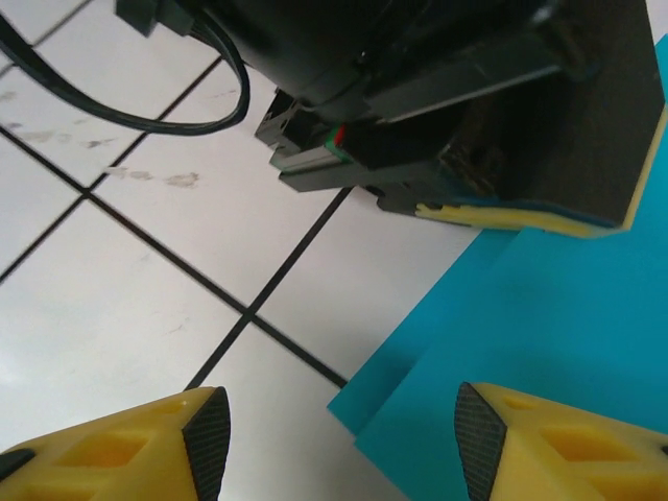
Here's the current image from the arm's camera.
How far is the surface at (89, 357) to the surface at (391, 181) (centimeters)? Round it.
14
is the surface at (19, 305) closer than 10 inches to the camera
Yes.
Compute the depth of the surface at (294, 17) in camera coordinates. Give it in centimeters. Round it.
7
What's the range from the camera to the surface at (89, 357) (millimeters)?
159
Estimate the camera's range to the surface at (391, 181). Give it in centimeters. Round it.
9
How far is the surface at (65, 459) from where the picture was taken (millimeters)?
63
